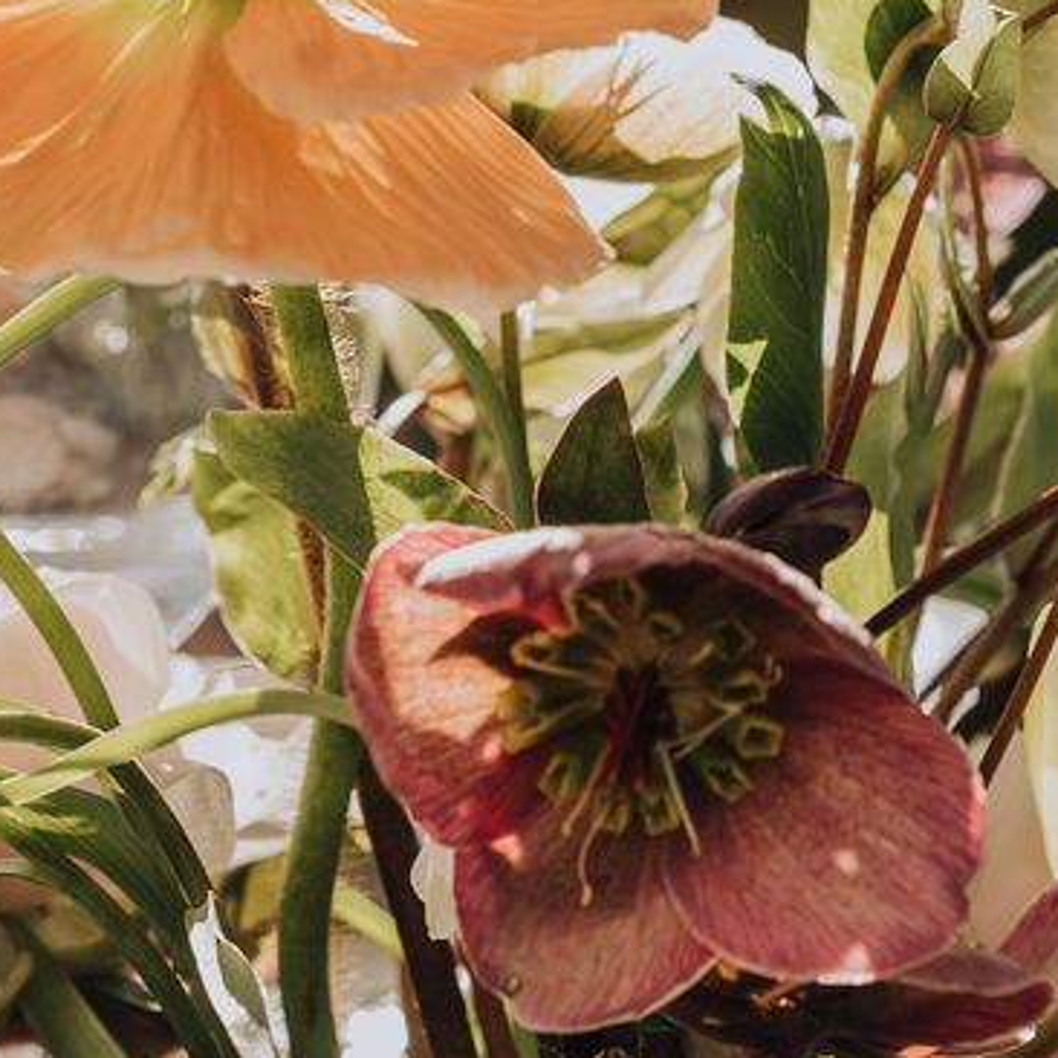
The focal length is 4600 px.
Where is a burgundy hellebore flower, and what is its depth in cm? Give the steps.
Location: (654, 767)
Edges: (354, 628), (966, 906)
Size in pixels = sqrt((966 - 354)**2 + (906 - 628)**2) = 672 px
Real size ~ 6.1 cm
Distance from the camera = focal length * real size / size in pixels = 4600 * 6.1 / 672 = 41.8 cm
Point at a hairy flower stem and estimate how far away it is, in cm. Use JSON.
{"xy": [325, 750], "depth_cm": 45.2}
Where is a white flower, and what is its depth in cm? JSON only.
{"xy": [21, 683], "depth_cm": 48.2}
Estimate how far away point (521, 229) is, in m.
0.428
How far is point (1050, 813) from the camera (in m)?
0.464
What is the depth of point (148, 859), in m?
0.447
